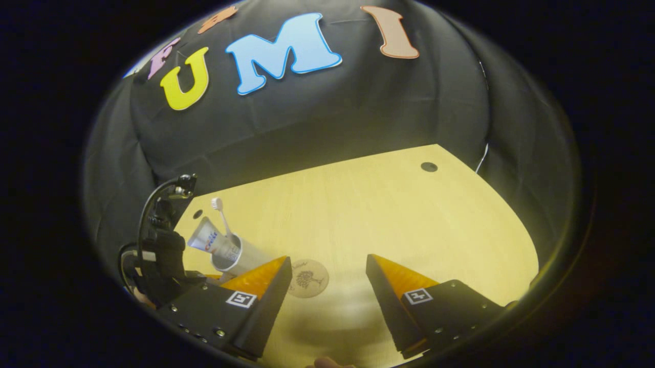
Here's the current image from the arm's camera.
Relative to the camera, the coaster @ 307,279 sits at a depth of 0.250 meters.
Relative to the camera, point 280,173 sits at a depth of 0.620 meters.
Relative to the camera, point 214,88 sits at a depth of 0.385 meters.
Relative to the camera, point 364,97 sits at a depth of 0.427 meters.
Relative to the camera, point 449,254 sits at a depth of 0.219 meters.
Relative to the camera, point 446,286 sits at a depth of 0.064 meters.
